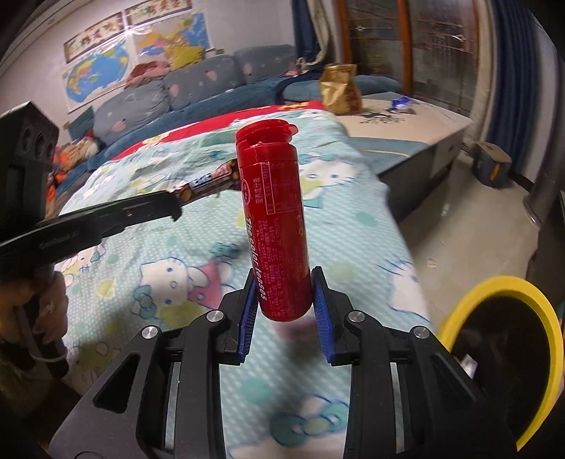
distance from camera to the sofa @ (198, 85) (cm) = 199.8
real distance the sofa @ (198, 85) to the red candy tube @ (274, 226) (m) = 2.677
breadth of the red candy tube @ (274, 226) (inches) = 1.0
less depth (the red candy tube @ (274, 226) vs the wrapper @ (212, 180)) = red candy tube
